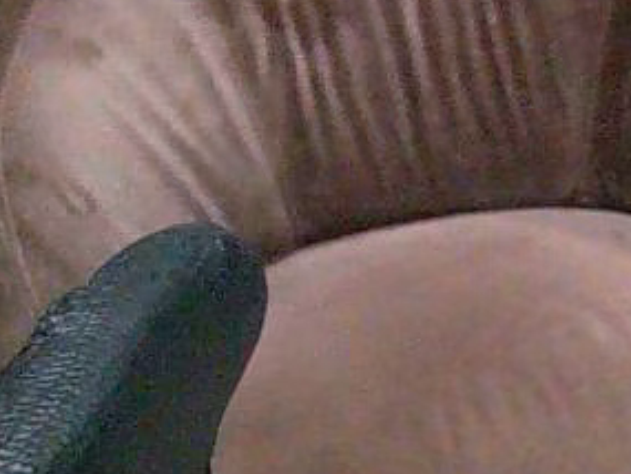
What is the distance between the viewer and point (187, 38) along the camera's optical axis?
853mm

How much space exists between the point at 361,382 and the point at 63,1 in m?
0.413

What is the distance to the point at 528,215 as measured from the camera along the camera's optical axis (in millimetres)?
912

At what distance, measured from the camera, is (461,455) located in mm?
624

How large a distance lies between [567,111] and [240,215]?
1.113 ft

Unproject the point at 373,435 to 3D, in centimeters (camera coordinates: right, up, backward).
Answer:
(4.2, -14.2, -65.5)

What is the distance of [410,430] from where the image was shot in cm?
65.1

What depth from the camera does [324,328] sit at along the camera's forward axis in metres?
0.785

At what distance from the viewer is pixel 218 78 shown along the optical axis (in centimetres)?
86.5

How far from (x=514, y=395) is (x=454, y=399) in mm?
44

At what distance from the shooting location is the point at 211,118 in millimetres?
860

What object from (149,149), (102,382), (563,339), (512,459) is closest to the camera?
(102,382)

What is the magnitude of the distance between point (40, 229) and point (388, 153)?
1.120 feet

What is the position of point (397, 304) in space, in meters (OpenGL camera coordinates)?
(0.072, -0.059, -0.794)

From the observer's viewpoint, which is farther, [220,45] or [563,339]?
[220,45]

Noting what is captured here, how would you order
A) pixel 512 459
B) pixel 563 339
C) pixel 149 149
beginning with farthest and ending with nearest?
1. pixel 149 149
2. pixel 563 339
3. pixel 512 459

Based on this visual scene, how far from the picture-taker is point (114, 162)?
2.590ft

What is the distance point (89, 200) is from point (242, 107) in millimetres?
184

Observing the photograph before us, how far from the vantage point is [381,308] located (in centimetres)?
79.2

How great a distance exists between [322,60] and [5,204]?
1.056ft

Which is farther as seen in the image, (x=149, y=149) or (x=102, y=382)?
(x=149, y=149)

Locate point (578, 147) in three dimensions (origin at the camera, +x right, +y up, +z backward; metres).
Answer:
(0.267, 0.091, -0.896)

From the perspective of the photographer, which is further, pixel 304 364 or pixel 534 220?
pixel 534 220
